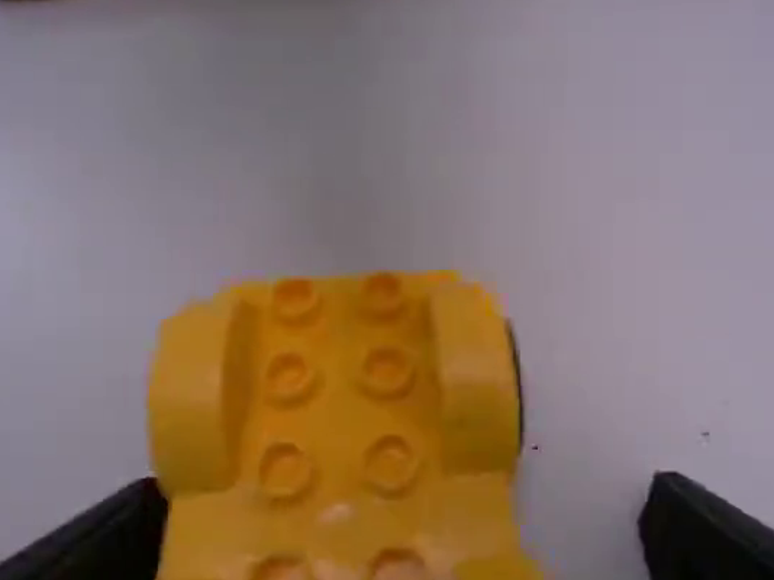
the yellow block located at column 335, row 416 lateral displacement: left by 1.1 centimetres
